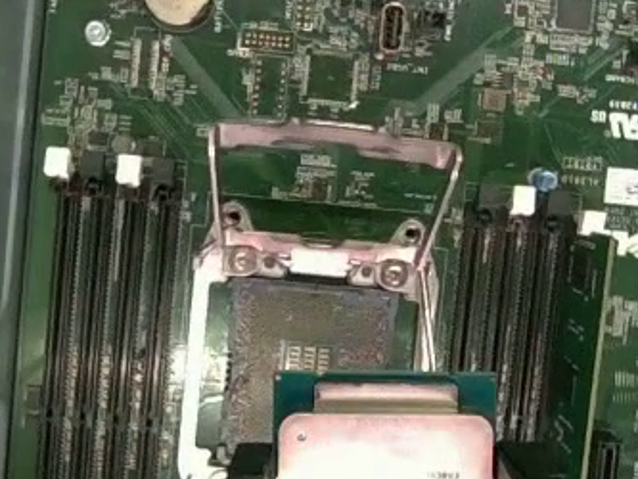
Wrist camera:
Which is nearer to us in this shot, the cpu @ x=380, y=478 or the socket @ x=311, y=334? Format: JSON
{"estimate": "cpu"}
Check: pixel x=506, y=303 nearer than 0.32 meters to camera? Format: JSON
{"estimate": true}
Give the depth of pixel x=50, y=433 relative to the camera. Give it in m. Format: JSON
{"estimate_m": 0.245}
